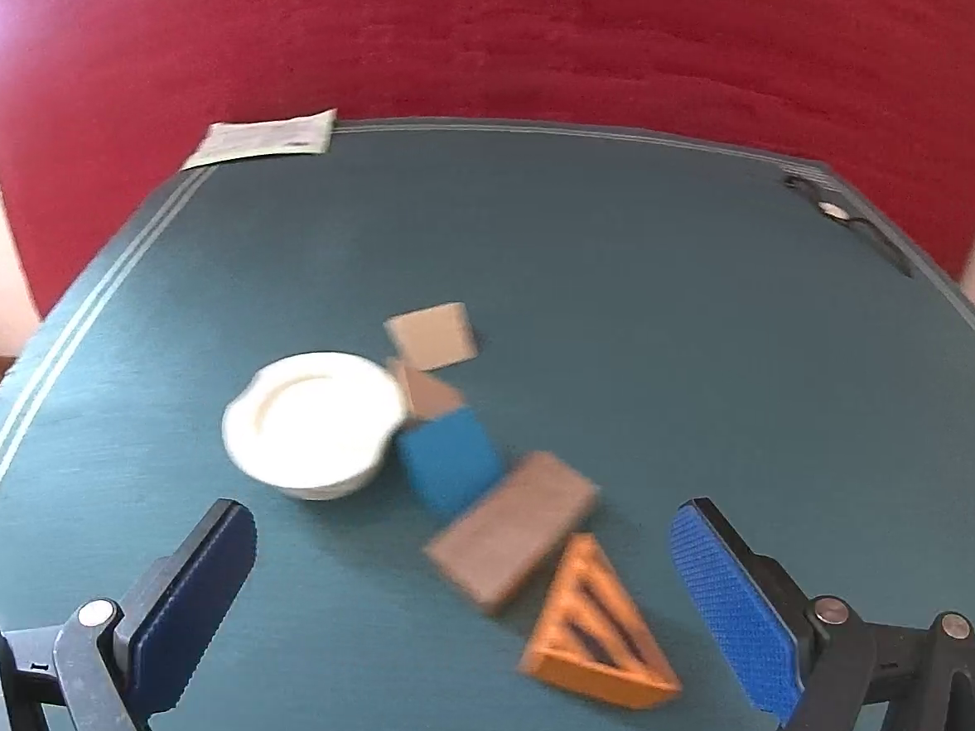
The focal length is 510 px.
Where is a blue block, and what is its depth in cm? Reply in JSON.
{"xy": [452, 461], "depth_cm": 17.9}
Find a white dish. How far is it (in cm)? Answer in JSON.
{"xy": [316, 424], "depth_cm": 18.6}
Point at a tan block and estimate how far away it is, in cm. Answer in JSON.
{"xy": [514, 540], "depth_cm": 15.9}
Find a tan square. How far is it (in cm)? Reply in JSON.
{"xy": [431, 337], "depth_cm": 23.7}
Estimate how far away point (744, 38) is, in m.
0.458
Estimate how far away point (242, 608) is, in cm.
14.7
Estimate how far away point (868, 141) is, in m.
0.515
